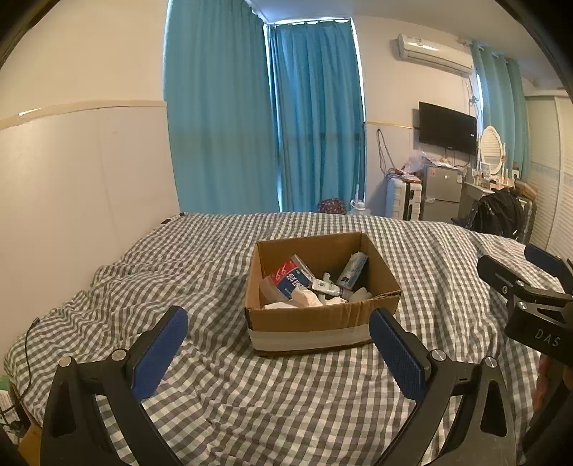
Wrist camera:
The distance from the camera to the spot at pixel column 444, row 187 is 1.47 m.
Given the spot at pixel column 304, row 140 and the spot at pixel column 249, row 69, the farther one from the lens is the spot at pixel column 304, row 140.
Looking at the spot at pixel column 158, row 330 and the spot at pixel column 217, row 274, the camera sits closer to the spot at pixel column 158, row 330.
